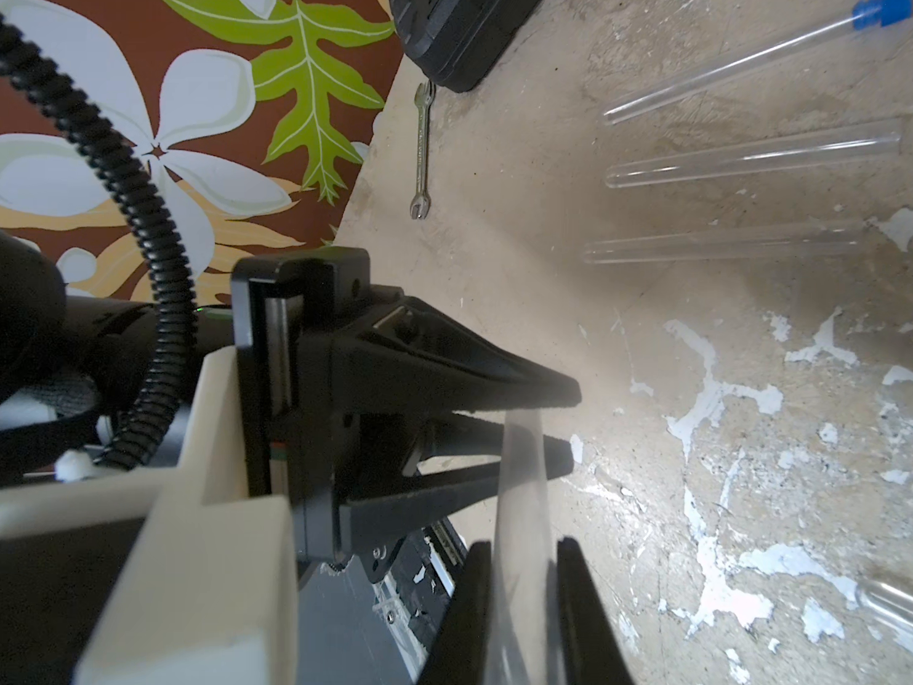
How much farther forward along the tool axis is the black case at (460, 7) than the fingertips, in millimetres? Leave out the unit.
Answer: 346
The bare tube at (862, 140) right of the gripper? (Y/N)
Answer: Y.
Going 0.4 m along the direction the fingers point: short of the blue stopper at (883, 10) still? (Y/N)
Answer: N.
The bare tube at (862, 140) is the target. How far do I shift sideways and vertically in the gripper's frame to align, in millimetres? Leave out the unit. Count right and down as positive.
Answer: [159, -76]
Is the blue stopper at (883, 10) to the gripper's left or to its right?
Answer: right
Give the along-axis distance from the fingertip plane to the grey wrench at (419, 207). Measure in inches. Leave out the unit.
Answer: 15
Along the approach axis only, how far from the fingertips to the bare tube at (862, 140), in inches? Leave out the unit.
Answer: 6
